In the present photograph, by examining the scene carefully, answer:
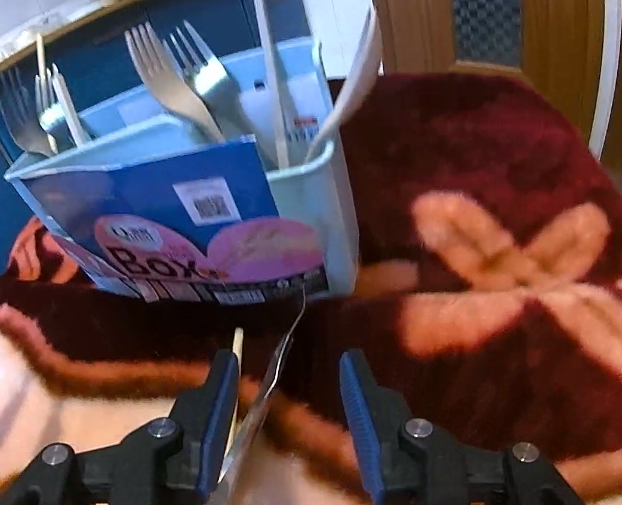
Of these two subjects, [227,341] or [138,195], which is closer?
[138,195]

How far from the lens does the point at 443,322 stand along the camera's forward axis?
0.16 meters

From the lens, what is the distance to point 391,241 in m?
0.23

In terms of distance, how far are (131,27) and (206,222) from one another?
0.84 meters

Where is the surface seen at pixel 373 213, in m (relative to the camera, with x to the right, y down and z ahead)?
(0.041, -0.025, 0.235)

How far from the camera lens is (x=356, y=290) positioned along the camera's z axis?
209 mm

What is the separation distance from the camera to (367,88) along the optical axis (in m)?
0.13

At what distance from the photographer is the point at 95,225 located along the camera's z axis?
0.15 meters

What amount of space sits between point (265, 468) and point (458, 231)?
172 mm

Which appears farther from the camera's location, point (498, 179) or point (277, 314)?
point (498, 179)

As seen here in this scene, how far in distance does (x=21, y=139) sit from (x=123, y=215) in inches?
5.04

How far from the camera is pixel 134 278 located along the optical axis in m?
0.19

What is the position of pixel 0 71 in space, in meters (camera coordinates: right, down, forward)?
(-0.565, -0.348, 0.429)

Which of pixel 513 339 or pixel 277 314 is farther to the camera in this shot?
pixel 277 314

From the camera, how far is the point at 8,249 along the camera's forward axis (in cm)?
55.4

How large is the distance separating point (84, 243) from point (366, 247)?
16.7 cm

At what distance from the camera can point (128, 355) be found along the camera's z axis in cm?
18.3

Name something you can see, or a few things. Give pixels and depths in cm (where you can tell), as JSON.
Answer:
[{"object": "blanket", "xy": [495, 270], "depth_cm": 20.0}, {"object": "chopstick", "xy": [238, 344]}, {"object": "caddy", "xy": [328, 211], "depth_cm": 15.8}, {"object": "thin metal utensil", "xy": [268, 390], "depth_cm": 15.5}]
